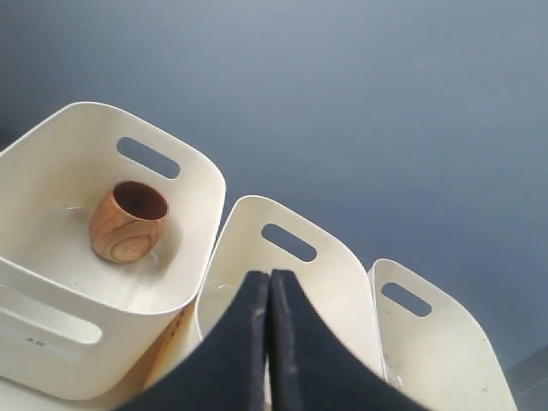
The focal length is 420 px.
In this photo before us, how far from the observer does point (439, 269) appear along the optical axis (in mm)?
930

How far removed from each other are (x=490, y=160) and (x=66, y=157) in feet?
2.347

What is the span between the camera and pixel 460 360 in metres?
0.533

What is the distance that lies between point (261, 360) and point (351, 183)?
79.0cm

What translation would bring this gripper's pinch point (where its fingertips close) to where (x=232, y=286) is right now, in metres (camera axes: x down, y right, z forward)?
(0.095, -0.051, 0.422)

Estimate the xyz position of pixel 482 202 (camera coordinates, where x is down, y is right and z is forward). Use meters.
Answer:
(0.030, 0.416, 0.842)

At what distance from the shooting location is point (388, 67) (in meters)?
0.730

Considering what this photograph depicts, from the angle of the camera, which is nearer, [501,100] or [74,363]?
[74,363]

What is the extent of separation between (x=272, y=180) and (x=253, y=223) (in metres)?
0.368

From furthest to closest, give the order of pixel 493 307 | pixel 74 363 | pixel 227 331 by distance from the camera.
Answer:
pixel 493 307 > pixel 74 363 > pixel 227 331

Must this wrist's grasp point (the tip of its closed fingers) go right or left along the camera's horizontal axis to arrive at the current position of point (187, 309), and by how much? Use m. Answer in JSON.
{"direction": "left", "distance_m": 0.066}

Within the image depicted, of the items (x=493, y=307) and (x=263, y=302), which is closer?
(x=263, y=302)

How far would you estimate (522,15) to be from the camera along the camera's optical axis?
2.198 ft

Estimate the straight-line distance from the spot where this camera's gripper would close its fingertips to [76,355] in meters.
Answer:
0.252

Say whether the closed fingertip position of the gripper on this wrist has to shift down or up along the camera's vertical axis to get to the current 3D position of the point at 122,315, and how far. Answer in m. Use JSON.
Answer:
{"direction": "down", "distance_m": 0.052}

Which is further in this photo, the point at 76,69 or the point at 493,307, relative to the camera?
the point at 493,307

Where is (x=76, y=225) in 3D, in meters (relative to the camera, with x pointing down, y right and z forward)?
(0.044, -0.225, 0.489)

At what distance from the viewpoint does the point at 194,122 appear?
81.8cm

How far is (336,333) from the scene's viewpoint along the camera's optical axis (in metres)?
0.464

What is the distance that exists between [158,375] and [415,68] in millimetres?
619

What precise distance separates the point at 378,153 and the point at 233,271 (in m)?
0.413

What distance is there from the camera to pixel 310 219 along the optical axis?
89.8 centimetres

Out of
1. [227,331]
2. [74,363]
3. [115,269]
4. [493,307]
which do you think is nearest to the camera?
[227,331]

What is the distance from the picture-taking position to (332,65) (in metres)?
0.738

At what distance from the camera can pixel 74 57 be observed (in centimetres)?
78.5

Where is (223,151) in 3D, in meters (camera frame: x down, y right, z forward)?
(-0.071, -0.099, 0.842)

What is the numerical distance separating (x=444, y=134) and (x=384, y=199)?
17.1cm
